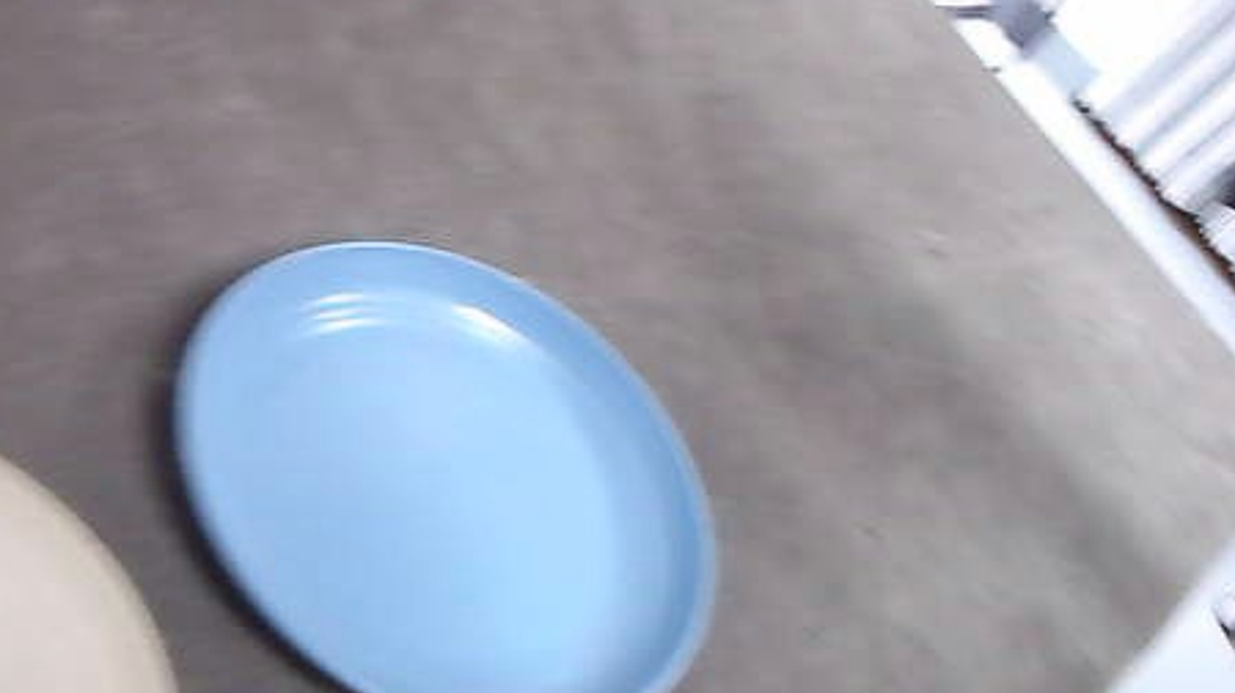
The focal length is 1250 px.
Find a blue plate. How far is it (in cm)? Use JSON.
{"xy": [446, 490], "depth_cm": 44.8}
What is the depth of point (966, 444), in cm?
67.2
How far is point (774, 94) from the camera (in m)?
0.765
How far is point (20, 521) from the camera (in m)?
0.345
